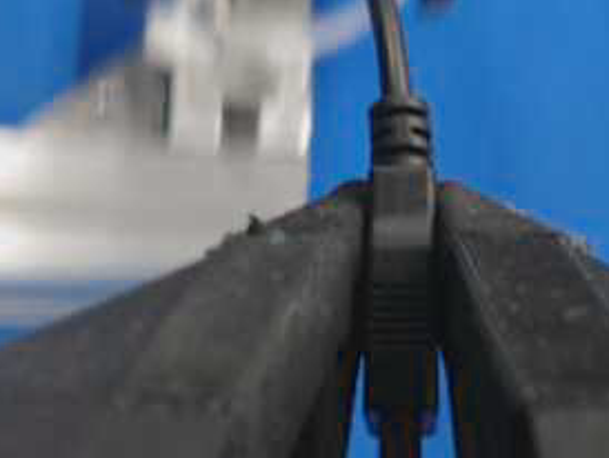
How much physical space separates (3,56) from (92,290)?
0.073 meters

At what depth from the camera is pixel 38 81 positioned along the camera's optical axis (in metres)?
0.321

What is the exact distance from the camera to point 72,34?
12.89 inches

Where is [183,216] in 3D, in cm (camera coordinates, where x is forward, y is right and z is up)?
(28.1, -2.4, 0.2)

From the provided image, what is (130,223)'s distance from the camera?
0.281m

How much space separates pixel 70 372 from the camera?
84mm

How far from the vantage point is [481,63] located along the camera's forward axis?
342mm

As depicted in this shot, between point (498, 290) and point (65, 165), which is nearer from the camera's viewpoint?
point (498, 290)

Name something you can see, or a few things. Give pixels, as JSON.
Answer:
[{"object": "wire", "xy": [392, 63]}]

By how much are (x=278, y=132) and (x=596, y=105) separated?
3.64 inches

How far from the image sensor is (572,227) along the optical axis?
0.324 meters

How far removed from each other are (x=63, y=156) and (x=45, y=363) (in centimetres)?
20.2

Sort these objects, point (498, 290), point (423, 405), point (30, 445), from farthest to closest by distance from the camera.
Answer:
1. point (423, 405)
2. point (498, 290)
3. point (30, 445)

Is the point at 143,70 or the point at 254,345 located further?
the point at 143,70

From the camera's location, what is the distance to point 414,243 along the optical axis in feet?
0.475

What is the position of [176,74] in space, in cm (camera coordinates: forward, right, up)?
(29.1, -2.6, 3.2)

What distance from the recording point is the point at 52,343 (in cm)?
8.9
